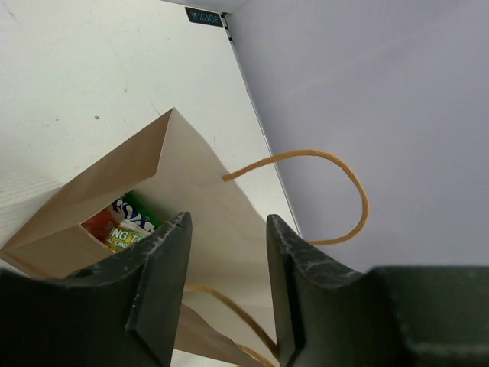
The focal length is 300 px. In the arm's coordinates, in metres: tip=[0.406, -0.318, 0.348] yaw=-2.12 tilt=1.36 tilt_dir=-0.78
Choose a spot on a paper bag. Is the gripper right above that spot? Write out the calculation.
Paper bag: at (50, 254)
Where the gripper would land: (40, 267)
Offset right in the image ≈ -0.034 m, after correcting for the viewing angle (in raw pixels, the point is right of the landing spot)
Offset up in the image ≈ -0.006 m, after correcting for the viewing angle (in raw pixels, the point is above the landing spot)
Image right, in the arm's axes = (cos(yaw), sin(yaw)) = (cos(-2.12), sin(-2.12)) = (-0.522, -0.853)
Image up, in the arm's axes = (-sin(yaw), cos(yaw)) = (0.853, -0.522)
Move = offset right × image right + offset up × image up = -0.034 × (-0.522, -0.853) + (-0.006) × (0.853, -0.522) = (0.013, 0.032) m
Goal = tip + move = (0.406, -0.318) + (0.013, 0.032) = (0.419, -0.286) m
Distance to move = √(0.013² + 0.032²) = 0.035 m
Lined up (within 0.02 m)? 0.035 ≥ 0.02, so no
